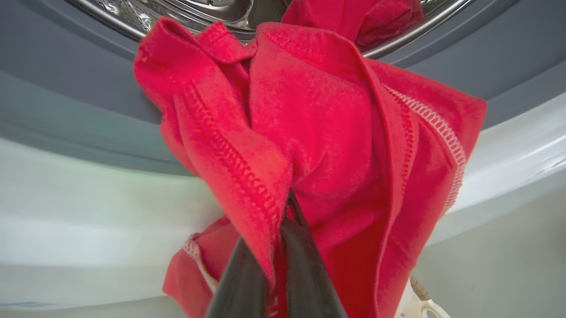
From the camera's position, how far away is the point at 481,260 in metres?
0.483

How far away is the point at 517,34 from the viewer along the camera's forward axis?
0.377 feet

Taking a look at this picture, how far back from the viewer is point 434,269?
0.447 meters

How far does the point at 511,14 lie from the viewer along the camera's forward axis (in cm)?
11.7

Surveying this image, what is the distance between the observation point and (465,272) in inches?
17.98

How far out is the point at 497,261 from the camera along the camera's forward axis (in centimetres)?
49.1

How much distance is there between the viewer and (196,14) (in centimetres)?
35.7

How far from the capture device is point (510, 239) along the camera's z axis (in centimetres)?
53.6

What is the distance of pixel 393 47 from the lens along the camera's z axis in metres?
0.157
